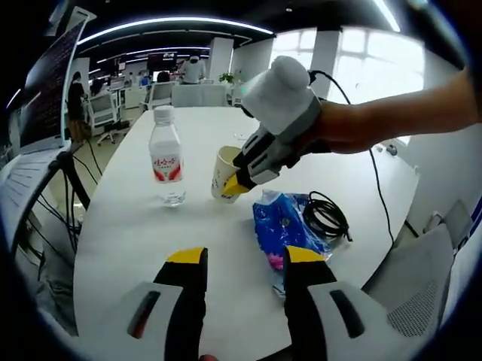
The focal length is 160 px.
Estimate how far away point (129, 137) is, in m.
0.490
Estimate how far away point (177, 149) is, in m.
0.218
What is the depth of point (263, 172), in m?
0.186
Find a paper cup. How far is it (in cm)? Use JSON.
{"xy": [224, 169], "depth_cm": 22.8}
